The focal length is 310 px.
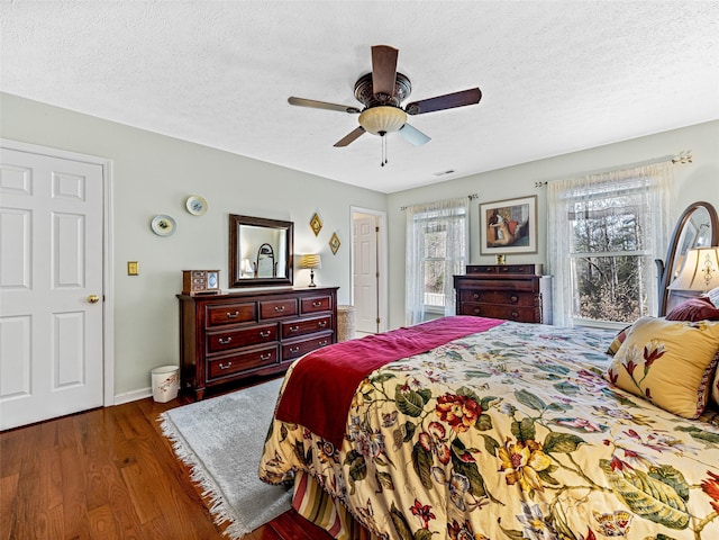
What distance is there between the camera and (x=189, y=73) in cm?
213

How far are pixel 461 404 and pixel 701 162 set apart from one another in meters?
3.70

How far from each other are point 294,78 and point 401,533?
2602mm

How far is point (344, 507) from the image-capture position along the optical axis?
54.0 inches

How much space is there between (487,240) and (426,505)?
3816 mm

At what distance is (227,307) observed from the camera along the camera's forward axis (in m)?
3.04

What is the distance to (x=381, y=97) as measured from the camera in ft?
6.57

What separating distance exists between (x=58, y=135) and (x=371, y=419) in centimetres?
338

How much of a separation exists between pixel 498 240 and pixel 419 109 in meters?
2.69

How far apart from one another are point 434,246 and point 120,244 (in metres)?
3.98

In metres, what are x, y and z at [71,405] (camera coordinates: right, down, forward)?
(-2.44, 1.14, 2.59)

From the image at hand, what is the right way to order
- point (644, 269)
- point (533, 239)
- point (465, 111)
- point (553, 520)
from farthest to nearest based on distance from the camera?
point (533, 239), point (644, 269), point (465, 111), point (553, 520)

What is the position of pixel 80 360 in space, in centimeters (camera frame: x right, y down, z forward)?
(-242, 78, 265)

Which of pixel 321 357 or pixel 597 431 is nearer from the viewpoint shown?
pixel 597 431

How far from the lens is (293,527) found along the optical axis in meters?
1.45

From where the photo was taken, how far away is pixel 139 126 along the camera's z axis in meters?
2.93

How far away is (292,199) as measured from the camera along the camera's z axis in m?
4.20

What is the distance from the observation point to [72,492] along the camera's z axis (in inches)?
66.0

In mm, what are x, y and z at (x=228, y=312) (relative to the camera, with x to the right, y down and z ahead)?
(-1302, 419, 3051)

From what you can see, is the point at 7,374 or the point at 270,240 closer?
the point at 7,374

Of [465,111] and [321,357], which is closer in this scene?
[321,357]

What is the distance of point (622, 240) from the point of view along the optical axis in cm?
330

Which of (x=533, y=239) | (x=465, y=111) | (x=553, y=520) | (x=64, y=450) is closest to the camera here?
(x=553, y=520)
